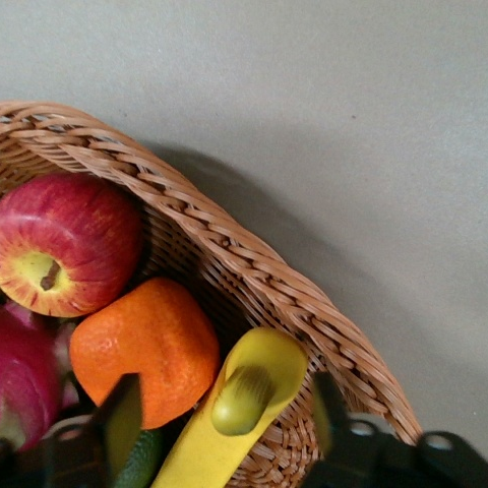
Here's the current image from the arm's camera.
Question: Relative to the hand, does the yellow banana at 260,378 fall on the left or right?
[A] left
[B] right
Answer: B

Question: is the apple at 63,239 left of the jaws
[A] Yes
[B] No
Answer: A

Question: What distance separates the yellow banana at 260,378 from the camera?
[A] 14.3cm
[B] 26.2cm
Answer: A

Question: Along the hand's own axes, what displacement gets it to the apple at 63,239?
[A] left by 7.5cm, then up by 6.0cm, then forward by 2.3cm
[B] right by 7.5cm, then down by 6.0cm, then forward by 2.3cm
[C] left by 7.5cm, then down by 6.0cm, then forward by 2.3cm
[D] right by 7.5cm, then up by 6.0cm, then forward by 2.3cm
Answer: A

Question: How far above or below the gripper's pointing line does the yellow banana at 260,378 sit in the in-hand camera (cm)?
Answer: up by 1.4cm

